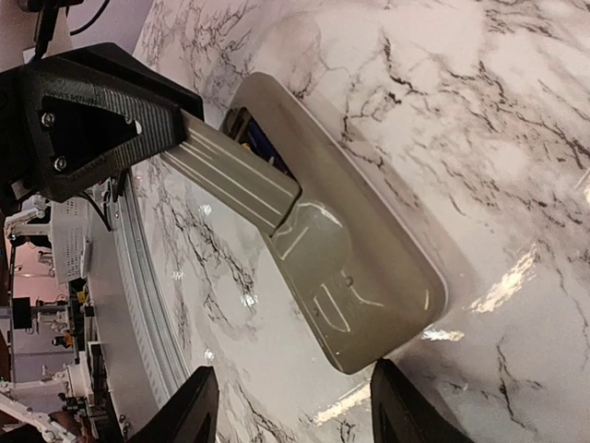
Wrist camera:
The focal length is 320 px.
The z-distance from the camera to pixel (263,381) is 0.15 m.
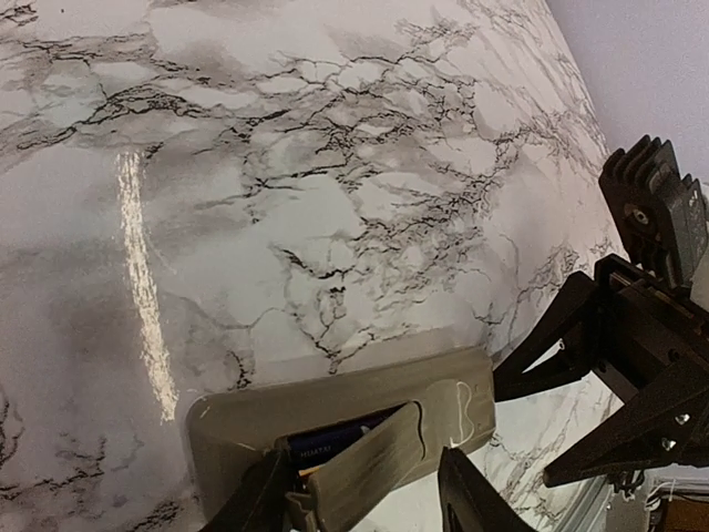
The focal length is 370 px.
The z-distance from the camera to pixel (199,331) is 0.11 m.
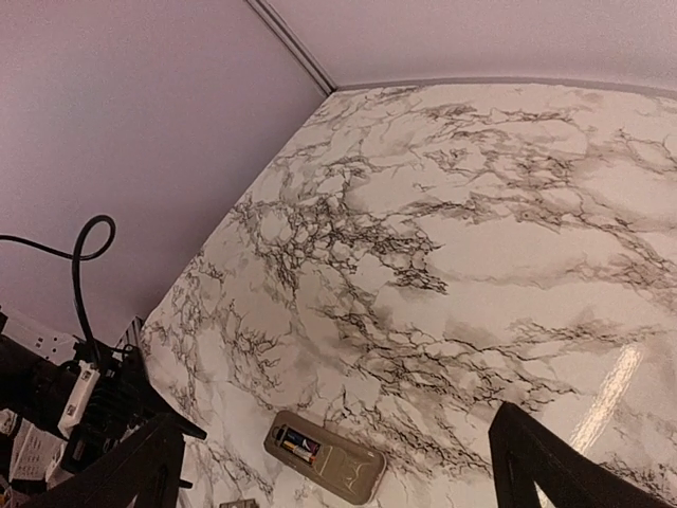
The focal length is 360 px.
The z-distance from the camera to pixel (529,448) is 0.07 m.
